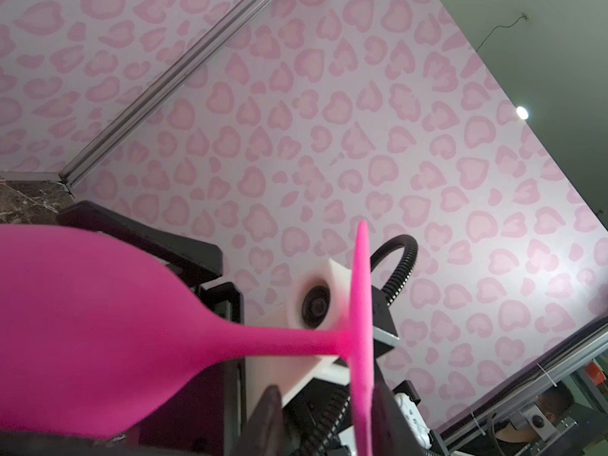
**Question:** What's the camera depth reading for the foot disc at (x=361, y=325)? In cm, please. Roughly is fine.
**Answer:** 11

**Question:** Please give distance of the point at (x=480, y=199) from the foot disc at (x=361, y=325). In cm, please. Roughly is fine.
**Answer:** 77

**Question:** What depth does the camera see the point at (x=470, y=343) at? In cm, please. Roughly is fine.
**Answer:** 80

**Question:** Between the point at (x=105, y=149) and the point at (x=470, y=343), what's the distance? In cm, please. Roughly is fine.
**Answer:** 98

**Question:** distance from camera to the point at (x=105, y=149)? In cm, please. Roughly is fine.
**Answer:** 87

